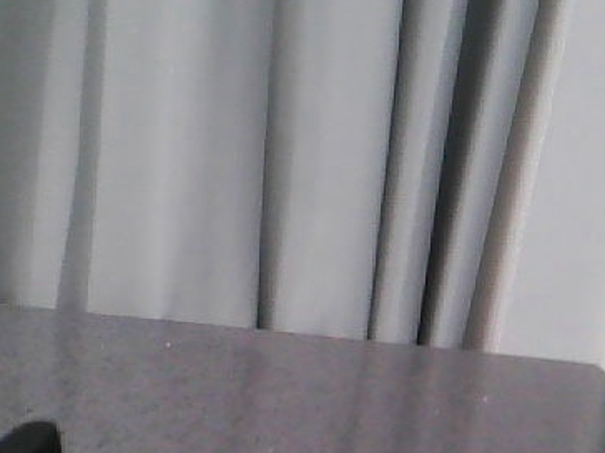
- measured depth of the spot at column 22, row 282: 79 cm
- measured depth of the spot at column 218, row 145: 75 cm
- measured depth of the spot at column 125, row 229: 79 cm
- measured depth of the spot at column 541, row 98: 77 cm
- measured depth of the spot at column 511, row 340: 81 cm
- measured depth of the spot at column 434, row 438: 60 cm
